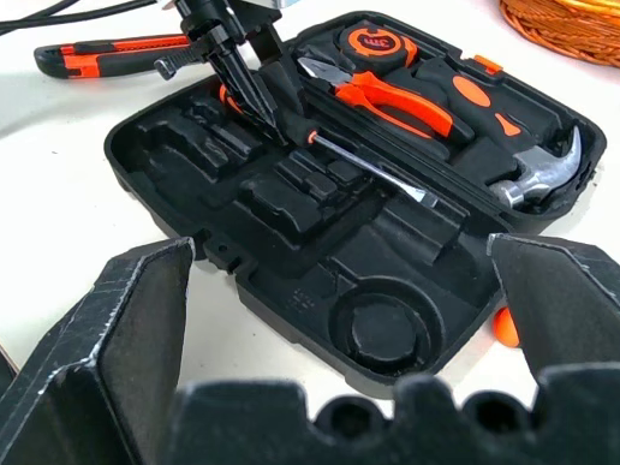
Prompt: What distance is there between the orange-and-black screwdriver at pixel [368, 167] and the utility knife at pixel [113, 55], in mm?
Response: 243 mm

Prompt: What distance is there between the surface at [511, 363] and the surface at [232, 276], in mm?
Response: 168 mm

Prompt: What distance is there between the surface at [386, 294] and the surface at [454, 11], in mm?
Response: 432 mm

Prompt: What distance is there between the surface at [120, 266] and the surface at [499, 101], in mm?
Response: 357 mm

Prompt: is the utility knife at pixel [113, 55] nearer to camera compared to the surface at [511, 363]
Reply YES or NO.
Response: NO

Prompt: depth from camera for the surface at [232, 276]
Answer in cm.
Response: 28.3 cm

